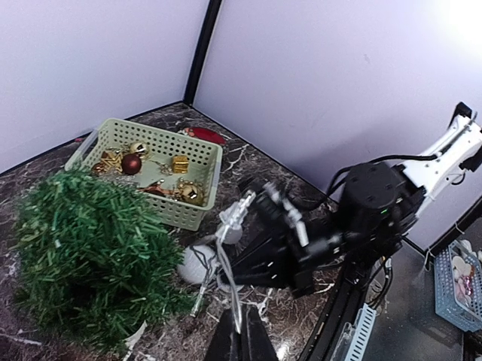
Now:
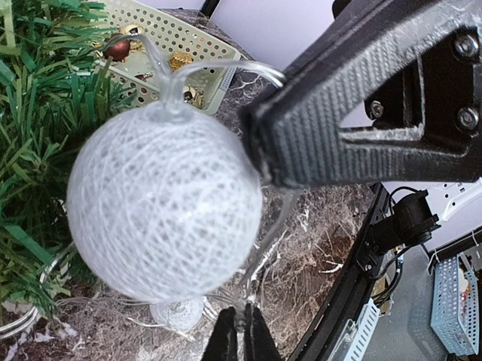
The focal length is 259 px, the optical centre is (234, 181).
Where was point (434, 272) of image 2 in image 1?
[432, 267]
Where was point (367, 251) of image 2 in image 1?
[354, 268]
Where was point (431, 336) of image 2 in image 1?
[438, 321]
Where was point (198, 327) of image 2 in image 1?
hidden
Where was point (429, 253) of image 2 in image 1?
[424, 252]
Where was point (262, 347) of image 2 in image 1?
on the gripper
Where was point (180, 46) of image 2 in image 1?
[176, 150]
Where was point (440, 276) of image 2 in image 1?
[437, 268]
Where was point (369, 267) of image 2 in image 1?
[357, 280]
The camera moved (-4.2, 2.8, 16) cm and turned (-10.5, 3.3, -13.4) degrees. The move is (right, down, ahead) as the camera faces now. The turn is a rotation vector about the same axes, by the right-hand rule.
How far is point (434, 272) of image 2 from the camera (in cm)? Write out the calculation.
In image 1: (432, 267)
Lens distortion: too large to triangulate
Depth ≈ 55.5 cm
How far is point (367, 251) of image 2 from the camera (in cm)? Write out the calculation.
In image 1: (354, 268)
Lens distortion: too large to triangulate
Depth ≈ 42.5 cm
